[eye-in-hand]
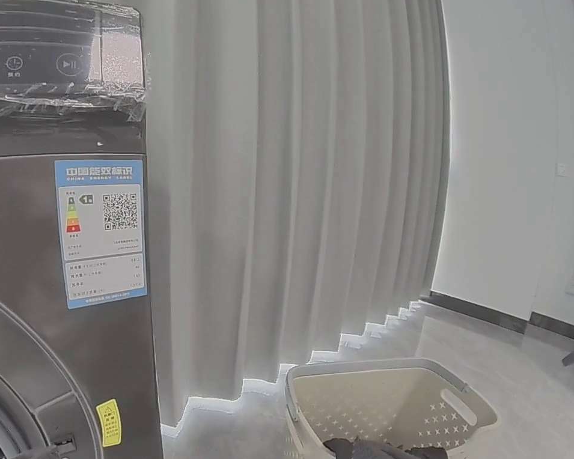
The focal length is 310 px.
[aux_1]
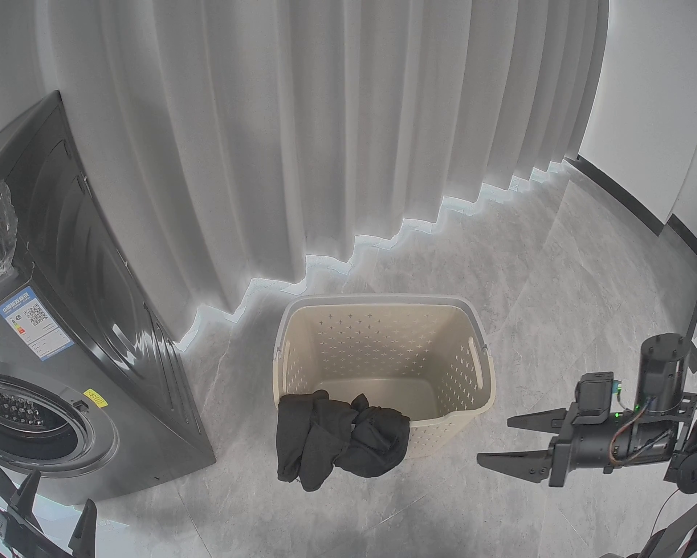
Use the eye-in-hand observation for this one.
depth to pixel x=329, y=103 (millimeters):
1073
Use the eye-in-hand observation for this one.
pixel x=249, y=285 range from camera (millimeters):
960
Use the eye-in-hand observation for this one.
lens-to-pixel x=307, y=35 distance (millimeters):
982
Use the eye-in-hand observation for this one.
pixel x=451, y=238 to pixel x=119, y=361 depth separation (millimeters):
1953
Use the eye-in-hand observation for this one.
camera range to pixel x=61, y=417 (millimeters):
184
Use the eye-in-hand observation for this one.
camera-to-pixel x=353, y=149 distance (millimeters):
1223
